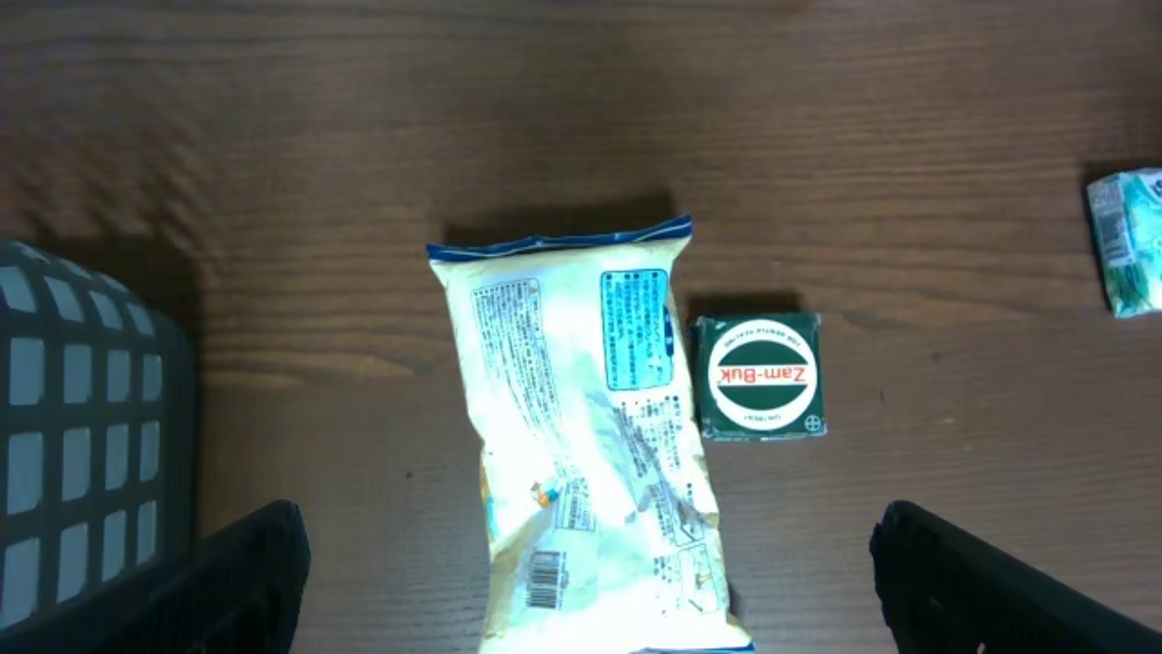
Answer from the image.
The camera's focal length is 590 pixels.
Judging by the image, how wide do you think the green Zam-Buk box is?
6.3 cm

